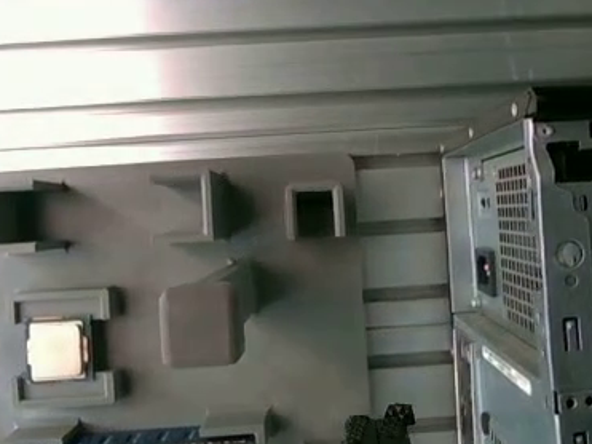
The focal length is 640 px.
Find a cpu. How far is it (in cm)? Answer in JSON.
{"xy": [58, 350], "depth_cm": 35.4}
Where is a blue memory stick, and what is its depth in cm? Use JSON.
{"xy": [134, 440], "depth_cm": 35.4}
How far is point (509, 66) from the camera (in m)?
0.387
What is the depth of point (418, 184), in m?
0.383
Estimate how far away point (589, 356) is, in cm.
21.0
